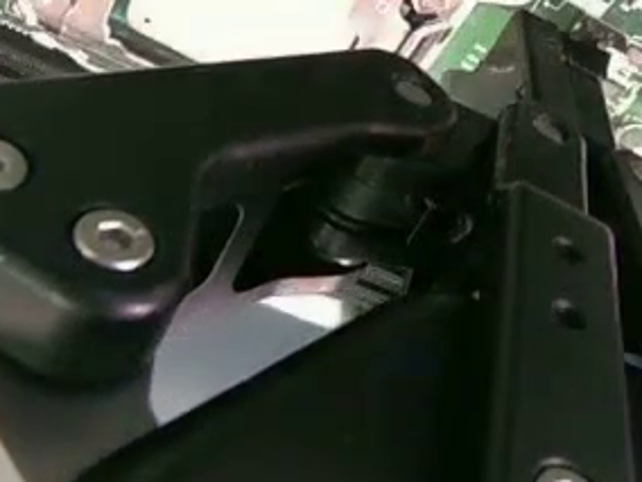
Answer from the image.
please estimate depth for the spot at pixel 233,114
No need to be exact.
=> About 9 centimetres
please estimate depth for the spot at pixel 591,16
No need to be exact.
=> About 17 centimetres
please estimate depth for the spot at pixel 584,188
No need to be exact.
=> About 11 centimetres
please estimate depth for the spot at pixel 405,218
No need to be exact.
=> About 11 centimetres
